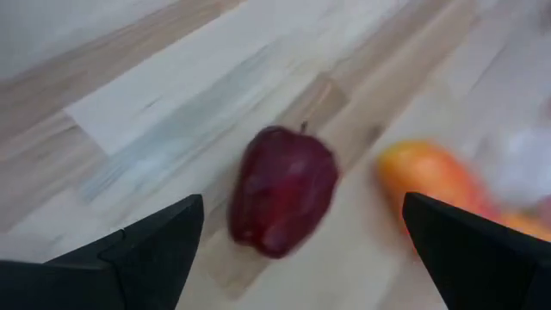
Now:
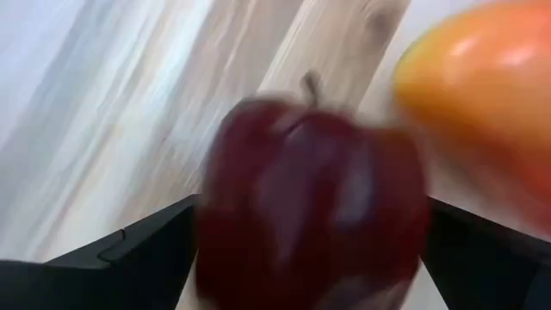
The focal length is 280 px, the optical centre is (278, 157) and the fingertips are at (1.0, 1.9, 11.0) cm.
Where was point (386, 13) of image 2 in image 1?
[378, 128]
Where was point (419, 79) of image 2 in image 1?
[387, 161]
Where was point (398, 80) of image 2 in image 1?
[378, 159]
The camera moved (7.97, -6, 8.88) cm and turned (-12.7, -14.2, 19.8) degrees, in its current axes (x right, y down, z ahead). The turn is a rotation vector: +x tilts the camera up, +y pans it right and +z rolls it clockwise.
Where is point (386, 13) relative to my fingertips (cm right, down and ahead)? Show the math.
Match in image 1: (378, 128)
Lens distortion: small
With the camera's turn undone = (378, 128) rotated by (12.7, 14.2, -19.8) degrees = (443, 2)
Parallax in x = 443 − 386 = 57 px
Pixels from centre = 443 − 278 = 165 px
Depth = (focal length × move right − pixels from centre × move ahead) / parallax = (280 × 7.97 − 165 × 8.88) / 57 = (2231.6 − 1465.2) / 57 = 766.4 / 57 = 13.4 cm
Right of the camera = (x − centre x) × depth / focal length = (386 − 278) × 13.4 / 280 = 5.2 cm
Down from the camera = (y − centre y) × depth / focal length = (13 − 157) × 13.4 / 280 = -6.9 cm
From the fingertips = (right, down, depth) − fingertips = (5.2, -6.9, 13.4) − (1.0, 1.9, 11.0) = (4.2, -8.8, 2.4) cm
Would closing now pinch that exact spot? no
